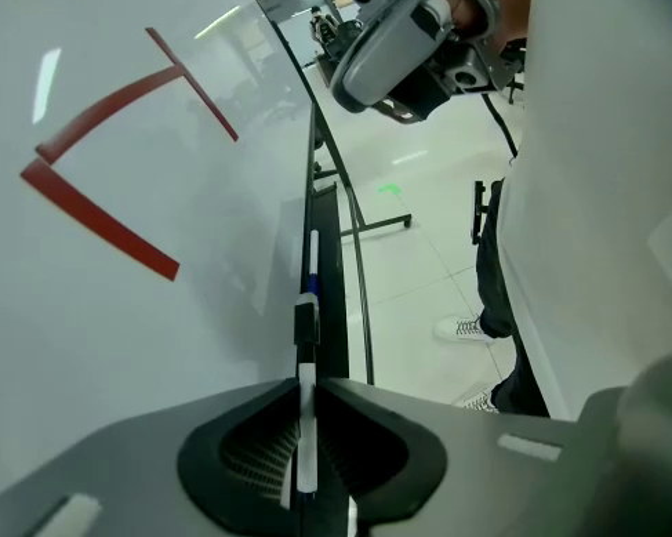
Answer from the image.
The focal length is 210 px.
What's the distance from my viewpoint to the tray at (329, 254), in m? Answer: 0.247 meters
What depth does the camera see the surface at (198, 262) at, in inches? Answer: 3.9 inches
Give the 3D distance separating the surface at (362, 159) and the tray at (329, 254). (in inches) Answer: 76.0 inches
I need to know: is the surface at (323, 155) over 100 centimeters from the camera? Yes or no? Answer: yes
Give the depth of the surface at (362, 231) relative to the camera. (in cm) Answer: 126.9 centimeters
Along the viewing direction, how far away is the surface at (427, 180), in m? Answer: 1.474 meters
